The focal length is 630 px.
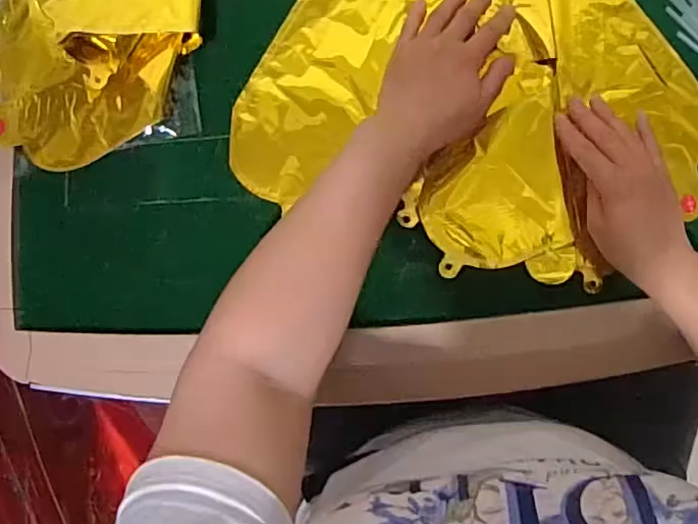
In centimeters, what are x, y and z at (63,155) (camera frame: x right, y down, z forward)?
(-24.6, -7.8, 48.8)

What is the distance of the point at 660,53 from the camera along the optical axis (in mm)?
468

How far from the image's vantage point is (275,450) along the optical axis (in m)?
0.308

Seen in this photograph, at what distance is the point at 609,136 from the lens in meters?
0.432

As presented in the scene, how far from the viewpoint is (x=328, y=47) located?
0.494m

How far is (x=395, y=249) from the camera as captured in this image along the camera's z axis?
47.9 cm

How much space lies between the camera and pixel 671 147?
463 mm

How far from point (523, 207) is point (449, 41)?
140mm

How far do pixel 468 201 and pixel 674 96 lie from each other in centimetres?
20.3

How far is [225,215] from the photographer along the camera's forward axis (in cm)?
50.0

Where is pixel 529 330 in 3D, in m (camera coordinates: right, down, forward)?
(0.129, 0.052, 0.443)

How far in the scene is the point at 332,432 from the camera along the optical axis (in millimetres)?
565

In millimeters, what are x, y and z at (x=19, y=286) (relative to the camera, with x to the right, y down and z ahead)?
(-299, 34, 509)

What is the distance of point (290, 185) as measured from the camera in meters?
0.491
